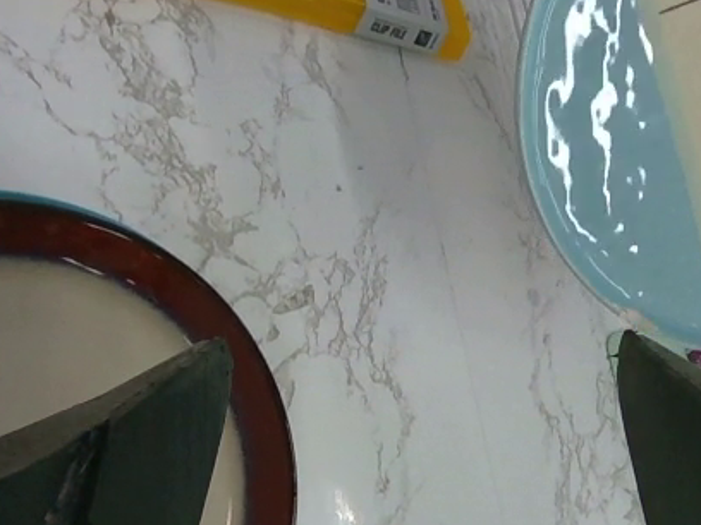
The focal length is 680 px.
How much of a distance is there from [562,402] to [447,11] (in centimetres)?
27.5

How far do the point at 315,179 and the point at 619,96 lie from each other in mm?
171

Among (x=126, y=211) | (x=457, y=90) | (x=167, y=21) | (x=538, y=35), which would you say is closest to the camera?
(x=538, y=35)

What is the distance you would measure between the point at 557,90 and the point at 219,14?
0.19 m

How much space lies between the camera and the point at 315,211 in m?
0.36

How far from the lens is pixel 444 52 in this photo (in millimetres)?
446

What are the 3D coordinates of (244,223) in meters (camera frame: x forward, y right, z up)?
(0.331, -0.050, 0.019)

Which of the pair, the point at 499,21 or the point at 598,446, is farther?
the point at 499,21

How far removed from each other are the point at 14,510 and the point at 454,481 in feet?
1.07

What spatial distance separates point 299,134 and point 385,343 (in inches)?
4.79

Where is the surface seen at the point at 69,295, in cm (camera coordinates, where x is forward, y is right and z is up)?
(26.4, -10.4, -1.3)

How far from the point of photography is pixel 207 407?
138 mm

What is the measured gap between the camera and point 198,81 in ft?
1.10

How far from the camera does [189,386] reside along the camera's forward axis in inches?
5.09

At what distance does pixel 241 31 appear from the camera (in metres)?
0.36

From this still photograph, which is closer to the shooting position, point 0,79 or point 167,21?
point 0,79

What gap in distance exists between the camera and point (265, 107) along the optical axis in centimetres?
35.5

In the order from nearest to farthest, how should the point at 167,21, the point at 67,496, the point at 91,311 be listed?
the point at 67,496, the point at 91,311, the point at 167,21

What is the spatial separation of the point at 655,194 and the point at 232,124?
0.20 m

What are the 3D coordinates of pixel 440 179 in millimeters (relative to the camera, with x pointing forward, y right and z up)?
(426, 58, 53)

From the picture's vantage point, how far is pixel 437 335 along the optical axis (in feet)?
1.29

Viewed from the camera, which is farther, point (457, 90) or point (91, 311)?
point (457, 90)

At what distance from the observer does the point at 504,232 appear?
17.89 inches
